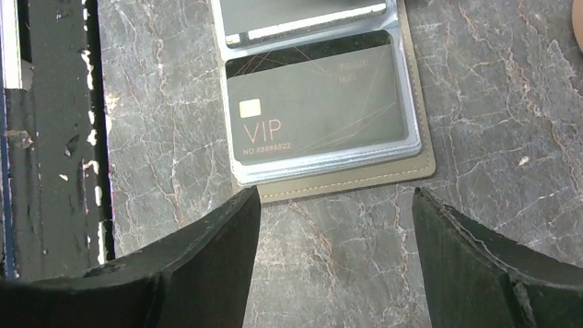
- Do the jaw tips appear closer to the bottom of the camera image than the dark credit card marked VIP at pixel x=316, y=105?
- yes
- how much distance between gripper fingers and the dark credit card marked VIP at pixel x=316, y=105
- 6.2 cm
